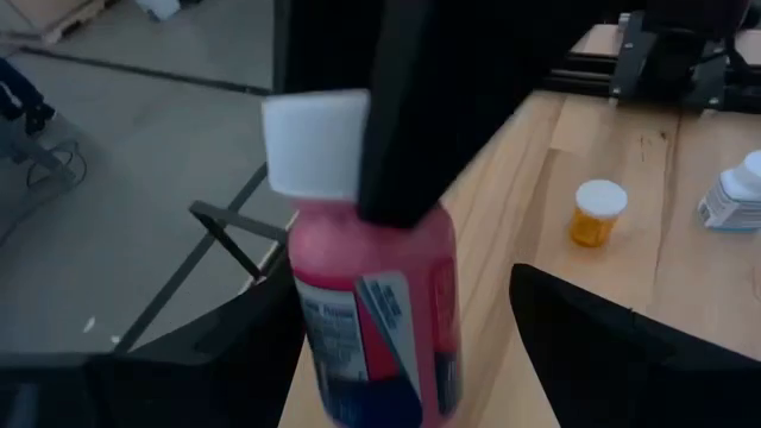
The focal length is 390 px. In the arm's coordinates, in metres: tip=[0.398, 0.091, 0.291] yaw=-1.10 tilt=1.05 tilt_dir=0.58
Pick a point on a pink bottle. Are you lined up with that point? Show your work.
Pink bottle: at (375, 302)
Where the gripper would land if lowered vertically: (418, 284)
Offset right in the image ≈ -0.007 m
Offset up in the image ≈ -0.019 m
Image right, in the arm's axes = (cos(yaw), sin(yaw)) = (cos(-1.10), sin(-1.10)) = (0.454, -0.891)
Image up, in the arm's axes = (-sin(yaw), cos(yaw)) = (0.891, 0.454)
Move = offset right × image right + offset up × image up = -0.007 × (0.454, -0.891) + (-0.019) × (0.891, 0.454) = (-0.020, -0.002) m
Target = tip + move = (0.398, 0.091) + (-0.020, -0.002) = (0.378, 0.089) m
Distance to move = √((-0.020)² + (-0.002)²) = 0.02010 m
Lined up (within 0.02 m)? 0.02010 ≥ 0.02, so no
